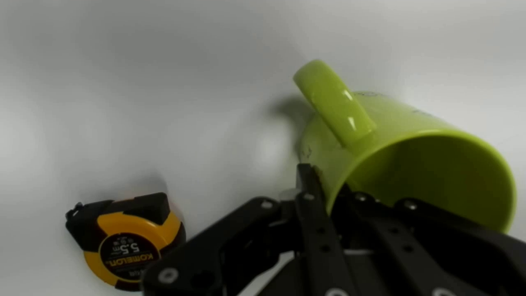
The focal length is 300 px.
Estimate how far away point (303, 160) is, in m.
0.20
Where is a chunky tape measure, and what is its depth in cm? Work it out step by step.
Location: (130, 242)
Opposite edges: (85, 260), (172, 208)
Size in the image = √((172 − 85)² + (260 − 208)²) = 101 px
Physical size ≈ 7.3 cm
Depth = focal length × physical size / size in the image = 300 × 7.3 / 101 = 21.7 cm
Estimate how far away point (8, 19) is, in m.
0.19
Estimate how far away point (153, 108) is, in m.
0.21
